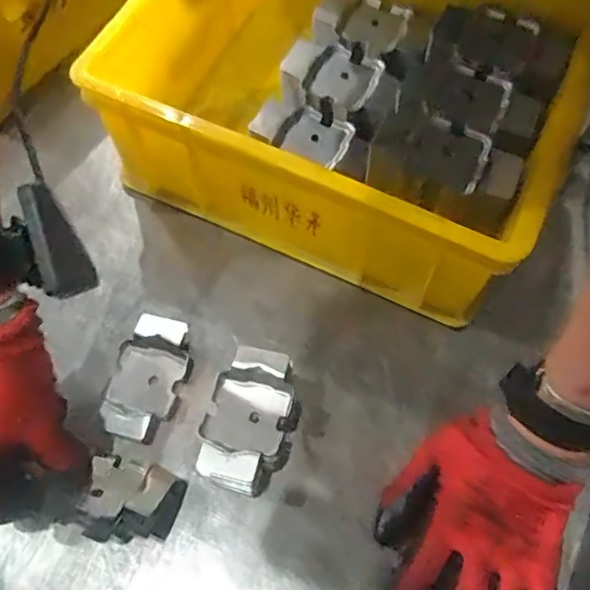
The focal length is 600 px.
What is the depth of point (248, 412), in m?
0.39
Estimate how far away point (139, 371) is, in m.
0.44
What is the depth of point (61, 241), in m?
0.36
